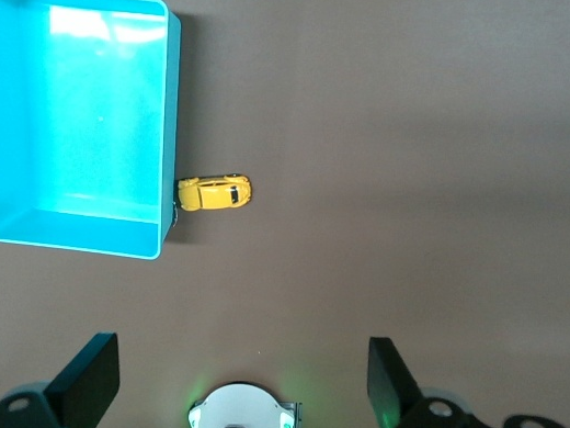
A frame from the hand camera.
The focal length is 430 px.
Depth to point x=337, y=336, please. Close to 72.2 centimetres.
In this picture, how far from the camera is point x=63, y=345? I'd say 72.9 centimetres.
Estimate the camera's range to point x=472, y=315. Roughly 70.8 centimetres from the viewpoint.
